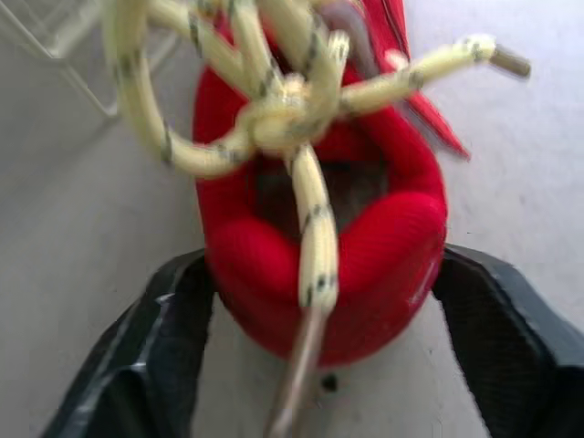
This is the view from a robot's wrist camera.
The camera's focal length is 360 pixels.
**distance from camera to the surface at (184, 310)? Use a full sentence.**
Measured from the camera, the surface at (184, 310) is 7.5 cm away.

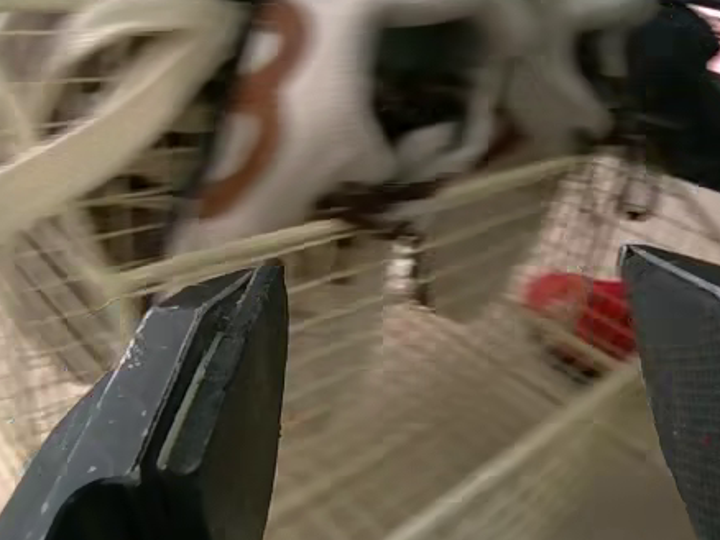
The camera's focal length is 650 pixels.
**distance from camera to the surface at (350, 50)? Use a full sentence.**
Measured from the camera, the surface at (350, 50) is 15.4 cm away.

